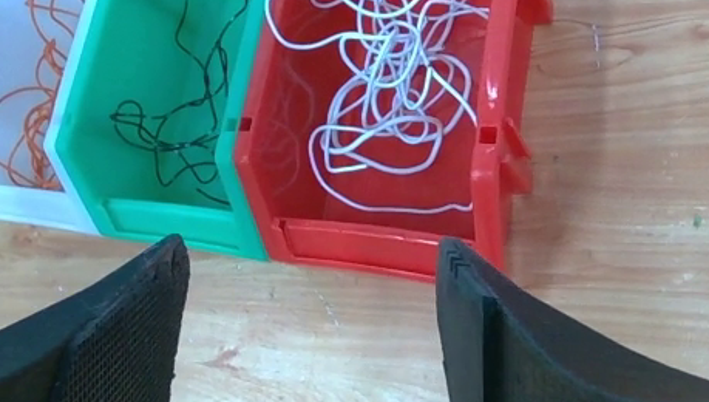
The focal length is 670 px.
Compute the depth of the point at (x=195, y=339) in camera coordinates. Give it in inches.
15.2 inches

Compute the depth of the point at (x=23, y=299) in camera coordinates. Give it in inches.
17.9 inches

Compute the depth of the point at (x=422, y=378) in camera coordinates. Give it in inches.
12.8 inches

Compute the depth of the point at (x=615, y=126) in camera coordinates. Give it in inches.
12.3 inches

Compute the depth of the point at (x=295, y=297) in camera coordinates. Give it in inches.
14.3 inches

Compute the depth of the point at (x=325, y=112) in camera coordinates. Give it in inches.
13.7 inches

